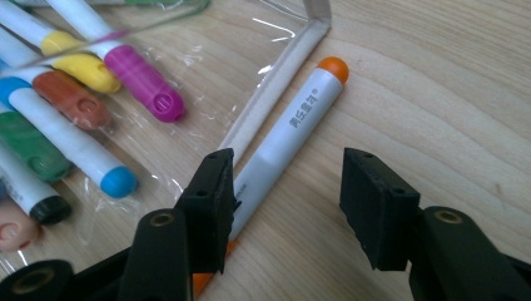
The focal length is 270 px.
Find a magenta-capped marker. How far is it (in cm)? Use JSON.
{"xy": [147, 84], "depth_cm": 13.0}
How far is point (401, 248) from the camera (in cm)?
7.0
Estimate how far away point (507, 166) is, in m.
0.106
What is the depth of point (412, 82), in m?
0.120
